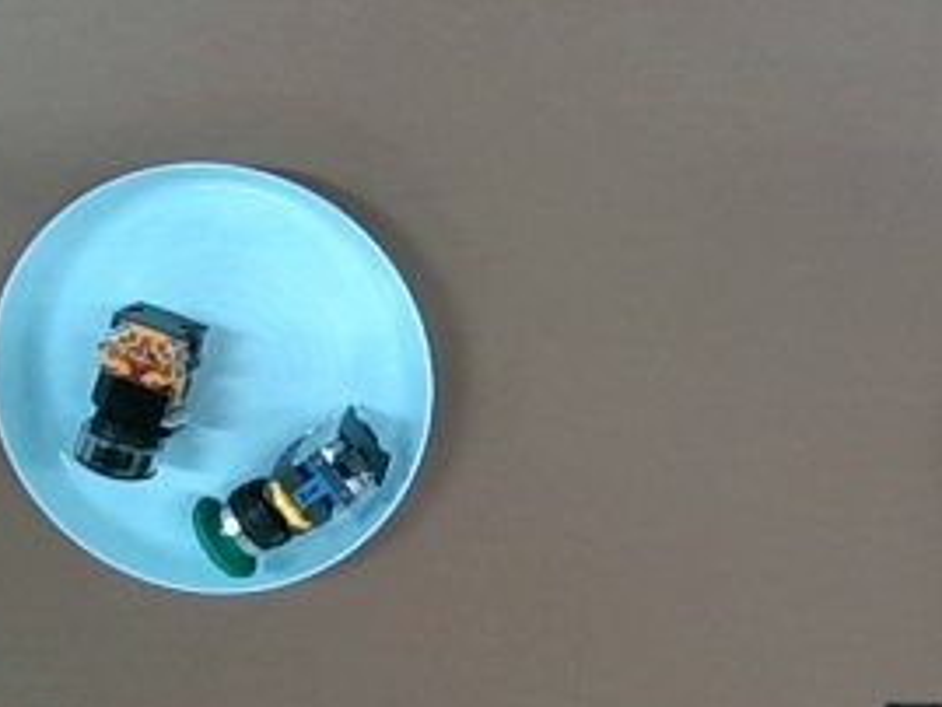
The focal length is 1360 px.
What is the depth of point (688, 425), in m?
0.58
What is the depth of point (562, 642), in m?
0.60
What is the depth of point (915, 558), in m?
0.59
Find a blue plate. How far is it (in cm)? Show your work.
Pixel: (61, 428)
Opposite edges: (53, 221), (370, 538)
Apparent size = √((370 − 53)² + (538 − 221)²) = 448 px
Physical size ≈ 18.5 cm
Depth = focal length × physical size ÷ apparent size = 1360 × 18.5 ÷ 448 = 56.2 cm
